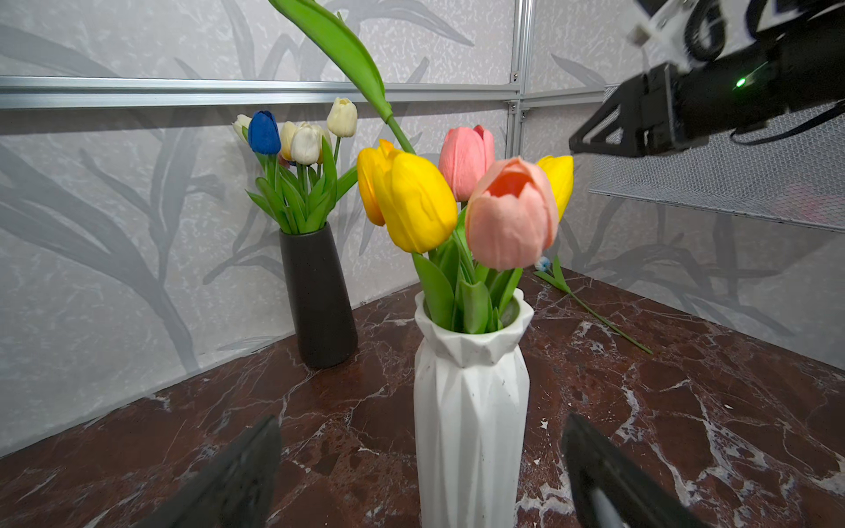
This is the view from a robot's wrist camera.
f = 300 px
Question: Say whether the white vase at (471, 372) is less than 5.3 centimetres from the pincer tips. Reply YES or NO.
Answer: NO

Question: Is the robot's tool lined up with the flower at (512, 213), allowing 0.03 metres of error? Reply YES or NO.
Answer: NO

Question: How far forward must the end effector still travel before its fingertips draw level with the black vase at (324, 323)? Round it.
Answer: around 31 centimetres

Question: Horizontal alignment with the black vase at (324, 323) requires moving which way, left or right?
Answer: left

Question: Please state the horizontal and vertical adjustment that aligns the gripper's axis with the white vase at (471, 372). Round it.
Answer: 3 centimetres right, 4 centimetres down

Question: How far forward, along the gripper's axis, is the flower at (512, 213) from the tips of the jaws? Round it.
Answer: around 4 centimetres

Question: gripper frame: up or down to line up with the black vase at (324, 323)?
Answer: down

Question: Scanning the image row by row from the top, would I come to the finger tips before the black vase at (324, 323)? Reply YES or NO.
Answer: NO

